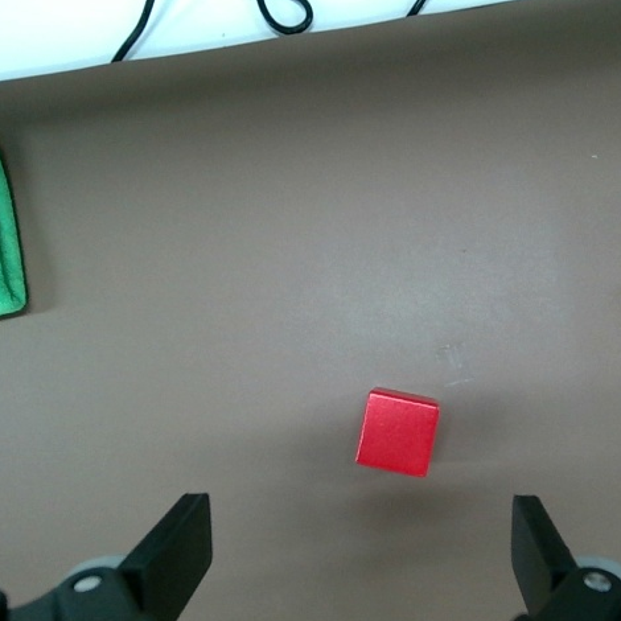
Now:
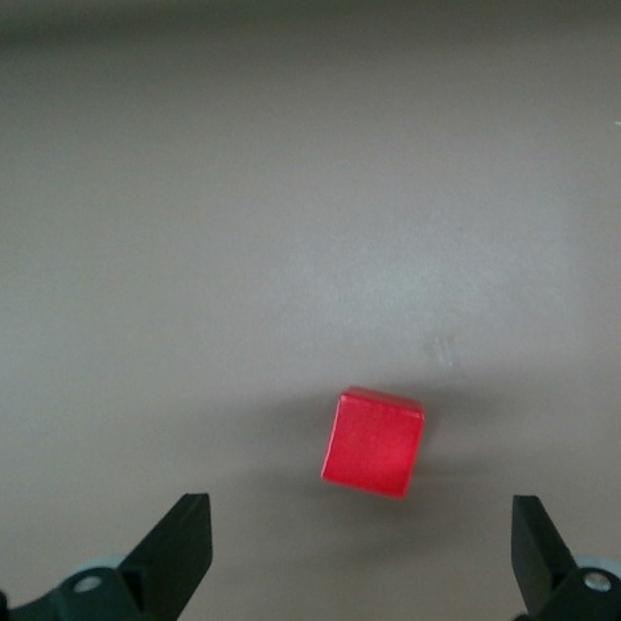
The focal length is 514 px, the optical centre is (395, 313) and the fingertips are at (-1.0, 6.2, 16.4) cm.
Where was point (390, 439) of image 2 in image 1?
[412, 428]
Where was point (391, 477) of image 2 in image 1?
[414, 460]
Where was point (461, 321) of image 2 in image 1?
[468, 329]
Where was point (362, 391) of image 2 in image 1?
[387, 390]
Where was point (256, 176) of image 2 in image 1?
[289, 214]
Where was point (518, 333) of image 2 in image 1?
[517, 338]
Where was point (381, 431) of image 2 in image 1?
[404, 422]
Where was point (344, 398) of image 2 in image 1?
[372, 395]
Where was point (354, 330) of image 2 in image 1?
[377, 340]
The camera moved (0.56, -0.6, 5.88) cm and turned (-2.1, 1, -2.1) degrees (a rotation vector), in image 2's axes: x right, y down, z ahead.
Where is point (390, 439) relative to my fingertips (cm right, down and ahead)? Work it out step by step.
Match in image 1: (412, 428)
Lens distortion: small
Without the rotation = (412, 428) rotated by (2.1, -1, 2.1) degrees = (399, 409)
Disparity in y = 409 - 439 = -30 px
Pixels from centre = 409 - 313 = 96 px
Depth = (focal length × move down - pixels from centre × move ahead) / disparity = (514 × (-0.6) - 96 × 5.88) / (-30) = (-308.4 - 564.48) / (-30) = -872.88 / (-30) = 29.1 cm
Right of the camera = (x - centre x) × depth / focal length = (390 - 395) × 29.1 / 514 = -0.3 cm
Down from the camera = (y - centre y) × depth / focal length = (439 - 313) × 29.1 / 514 = 7.1 cm
Offset = (right, down, depth) - fingertips = (-0.3, 7.1, 29.1) - (-1.0, 6.2, 16.4) = (0.7, 0.9, 12.7) cm
Between the fingers? no
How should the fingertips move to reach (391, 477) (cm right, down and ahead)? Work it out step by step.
Match in image 1: (414, 460)
Lens distortion: small
Without the rotation = (414, 460) rotated by (2.1, -1, 2.1) degrees = (400, 440)
Disparity in y = 440 - 477 = -37 px
Pixels from centre = 440 - 313 = 127 px
Depth = (focal length × move down - pixels from centre × move ahead) / disparity = (514 × (-0.6) - 127 × 5.88) / (-37) = (-308.4 - 746.76) / (-37) = -1055.16 / (-37) = 28.5 cm
Right of the camera = (x - centre x) × depth / focal length = (391 - 395) × 28.5 / 514 = -0.2 cm
Down from the camera = (y - centre y) × depth / focal length = (477 - 313) × 28.5 / 514 = 9.1 cm
Offset = (right, down, depth) - fingertips = (-0.2, 9.1, 28.5) - (-1.0, 6.2, 16.4) = (0.8, 2.9, 12.1) cm
Between the fingers? no
